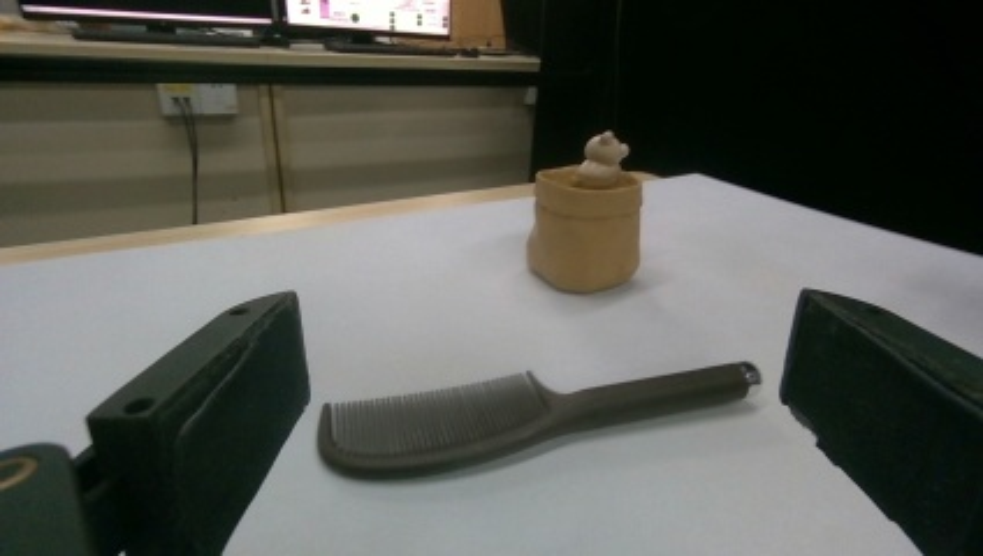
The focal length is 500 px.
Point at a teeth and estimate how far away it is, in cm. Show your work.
Position in the image: (425, 422)
Opposite edges: (332, 435), (541, 402)
Size in the image = sqrt((541 - 332)^2 + (435 - 402)^2) = 212 px
Physical size: about 9.6 cm
Depth = focal length * physical size / size in the image = 500 * 9.6 / 212 = 22.6 cm
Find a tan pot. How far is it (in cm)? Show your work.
Position in the image: (585, 244)
Opposite edges: (534, 228), (639, 232)
Size in the image = sqrt((639 - 534)^2 + (232 - 228)^2) = 105 px
Physical size: about 7.4 cm
Depth = focal length * physical size / size in the image = 500 * 7.4 / 105 = 35.2 cm
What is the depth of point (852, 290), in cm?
40.3
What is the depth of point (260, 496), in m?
0.191
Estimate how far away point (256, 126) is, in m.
1.347
